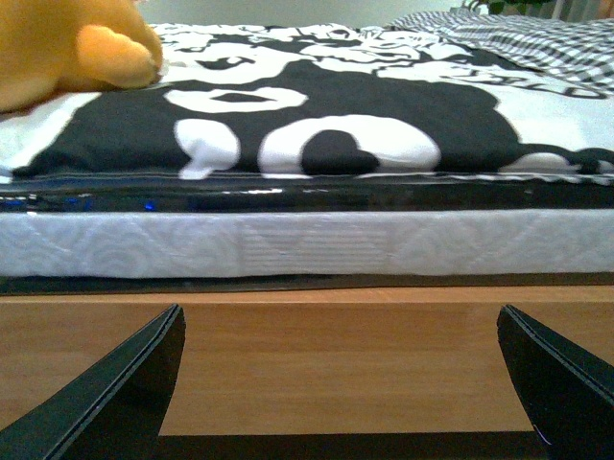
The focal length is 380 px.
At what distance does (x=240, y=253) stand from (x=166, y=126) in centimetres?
10.1

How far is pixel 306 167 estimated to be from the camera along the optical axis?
0.248m

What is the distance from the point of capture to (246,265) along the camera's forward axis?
264mm

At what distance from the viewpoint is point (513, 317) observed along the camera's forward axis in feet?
0.292

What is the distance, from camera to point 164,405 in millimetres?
84

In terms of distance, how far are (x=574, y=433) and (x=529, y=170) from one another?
0.221 meters

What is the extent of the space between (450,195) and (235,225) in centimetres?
14.3

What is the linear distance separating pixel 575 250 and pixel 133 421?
0.297 m

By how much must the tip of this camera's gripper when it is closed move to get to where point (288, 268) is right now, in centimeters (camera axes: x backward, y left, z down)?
(-16.6, 2.1, 0.2)

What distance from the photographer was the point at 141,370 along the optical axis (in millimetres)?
76

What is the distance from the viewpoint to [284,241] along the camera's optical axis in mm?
257

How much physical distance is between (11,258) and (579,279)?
0.399 m

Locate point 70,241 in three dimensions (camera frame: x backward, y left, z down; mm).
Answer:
(-252, 157, 5)

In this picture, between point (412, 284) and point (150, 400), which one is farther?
point (412, 284)

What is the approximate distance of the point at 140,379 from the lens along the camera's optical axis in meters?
0.075

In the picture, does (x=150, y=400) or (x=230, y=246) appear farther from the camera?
(x=230, y=246)

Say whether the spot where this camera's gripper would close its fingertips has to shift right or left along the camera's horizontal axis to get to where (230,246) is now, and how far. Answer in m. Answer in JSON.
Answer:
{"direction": "left", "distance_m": 0.059}

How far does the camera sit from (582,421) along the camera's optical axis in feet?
0.234

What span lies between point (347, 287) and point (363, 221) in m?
0.049

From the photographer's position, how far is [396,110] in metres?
0.291

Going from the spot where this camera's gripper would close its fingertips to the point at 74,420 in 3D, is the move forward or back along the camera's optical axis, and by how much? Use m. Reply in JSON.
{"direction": "back", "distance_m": 0.040}

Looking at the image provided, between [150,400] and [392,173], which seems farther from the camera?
[392,173]

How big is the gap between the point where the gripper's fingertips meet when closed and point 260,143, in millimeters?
175

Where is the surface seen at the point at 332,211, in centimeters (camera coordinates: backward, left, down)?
(-25.0, -1.7, -1.5)

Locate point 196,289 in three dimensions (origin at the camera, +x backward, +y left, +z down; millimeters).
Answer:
(-263, 76, 39)
